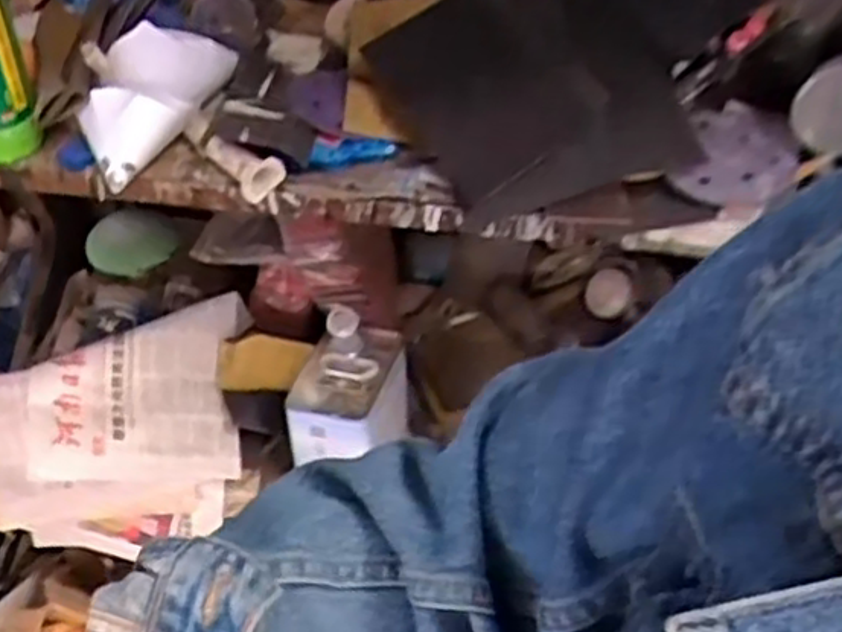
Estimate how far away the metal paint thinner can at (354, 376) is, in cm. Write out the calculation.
Edges: (342, 305), (342, 459)
Actual size ≈ 20.0 cm
Size in pixels = 459 - 305 = 154 px
Focal length ≈ 940 px
Distance from the camera = focal length · actual size / size in pixels = 940 · 20.0 / 154 = 122.1 cm
